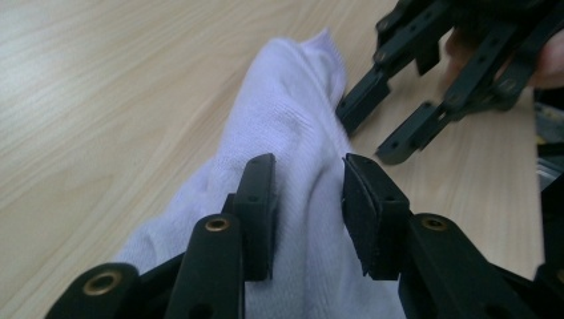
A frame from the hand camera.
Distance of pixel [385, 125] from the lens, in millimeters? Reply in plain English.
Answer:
The camera is separated from pixel [385, 125] by 221 mm.
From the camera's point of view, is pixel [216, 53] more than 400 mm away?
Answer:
no
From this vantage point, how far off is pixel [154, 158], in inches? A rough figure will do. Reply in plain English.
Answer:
Looking through the camera, pixel [154, 158] is about 7 in away.
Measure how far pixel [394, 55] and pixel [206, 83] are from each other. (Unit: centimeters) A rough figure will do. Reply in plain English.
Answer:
The straight-line distance between pixel [394, 55] and pixel [206, 83] is 13 cm.
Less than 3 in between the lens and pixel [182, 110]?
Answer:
no
